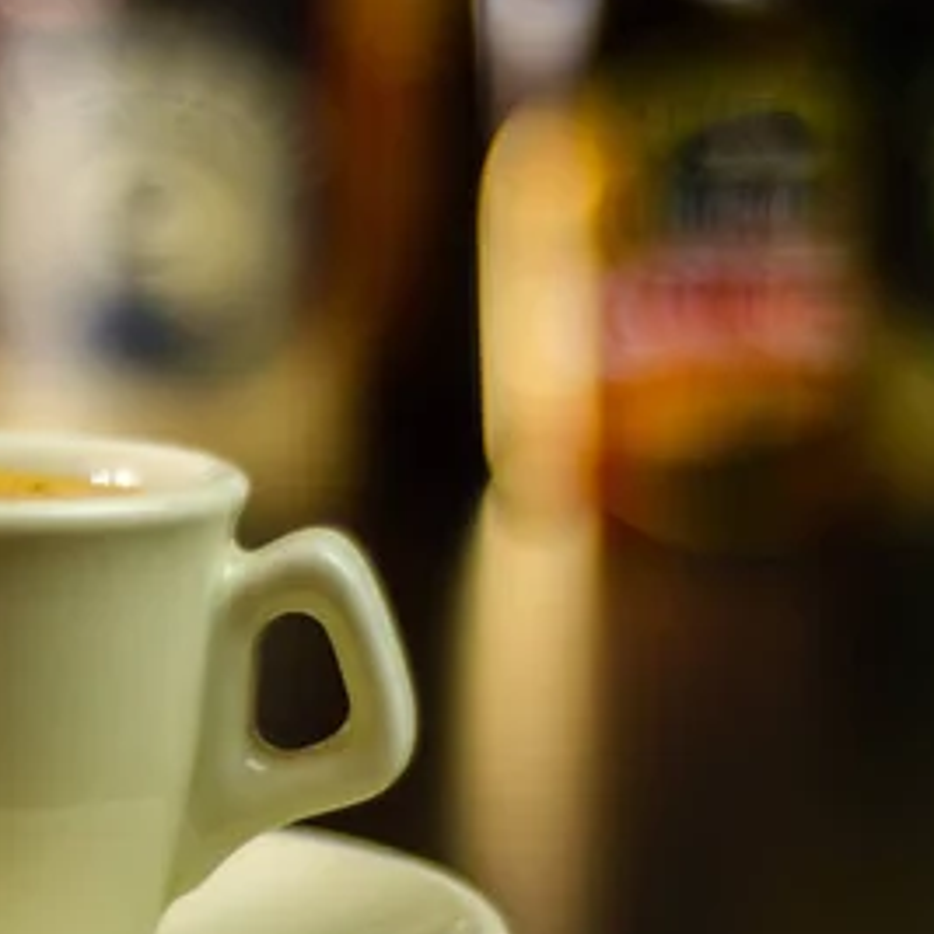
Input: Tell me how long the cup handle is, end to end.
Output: 42mm.
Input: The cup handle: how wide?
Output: 24mm.
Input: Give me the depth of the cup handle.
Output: 559mm.
